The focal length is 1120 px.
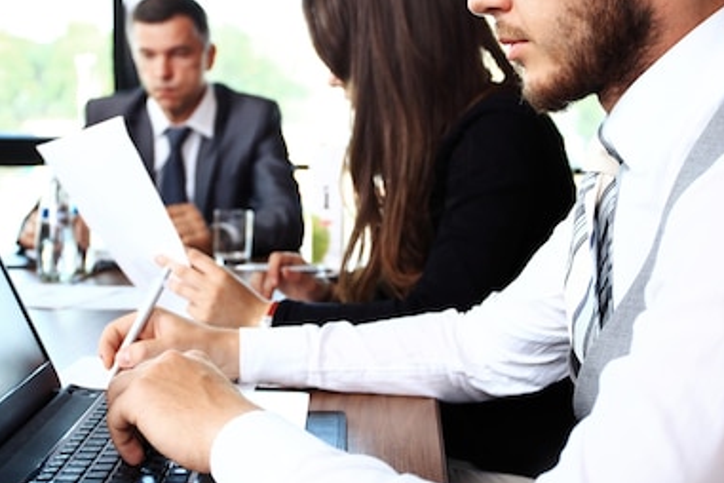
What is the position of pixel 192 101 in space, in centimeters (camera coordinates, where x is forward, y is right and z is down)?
(377, -57, -47)

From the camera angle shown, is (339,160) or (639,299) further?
(339,160)

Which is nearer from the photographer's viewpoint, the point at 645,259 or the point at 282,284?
the point at 645,259

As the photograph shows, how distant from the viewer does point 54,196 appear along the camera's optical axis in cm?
251

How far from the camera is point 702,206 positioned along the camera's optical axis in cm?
79

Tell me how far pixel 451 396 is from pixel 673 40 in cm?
59

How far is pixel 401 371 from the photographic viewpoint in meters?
1.42

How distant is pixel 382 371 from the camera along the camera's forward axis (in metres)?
1.42

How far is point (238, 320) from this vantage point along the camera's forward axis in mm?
1688

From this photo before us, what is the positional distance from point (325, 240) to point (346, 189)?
0.35 metres

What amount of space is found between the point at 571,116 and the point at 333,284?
2581 millimetres

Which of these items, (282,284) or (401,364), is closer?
(401,364)

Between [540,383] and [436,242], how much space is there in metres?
0.38

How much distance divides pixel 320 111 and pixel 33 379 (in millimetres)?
3508

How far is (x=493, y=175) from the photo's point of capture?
1.74 metres

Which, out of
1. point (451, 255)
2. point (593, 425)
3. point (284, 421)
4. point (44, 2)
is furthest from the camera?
point (44, 2)

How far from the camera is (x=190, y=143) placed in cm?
376

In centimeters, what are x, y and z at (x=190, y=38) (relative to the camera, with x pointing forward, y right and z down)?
(370, -57, -68)

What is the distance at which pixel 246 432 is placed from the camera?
2.89ft

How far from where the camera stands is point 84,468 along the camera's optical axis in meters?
1.00

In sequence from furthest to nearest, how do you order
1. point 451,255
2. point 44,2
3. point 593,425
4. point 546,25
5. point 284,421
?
point 44,2 → point 451,255 → point 546,25 → point 284,421 → point 593,425

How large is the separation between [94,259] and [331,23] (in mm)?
954

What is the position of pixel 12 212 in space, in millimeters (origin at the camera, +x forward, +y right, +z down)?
(4691, -1471, -124)
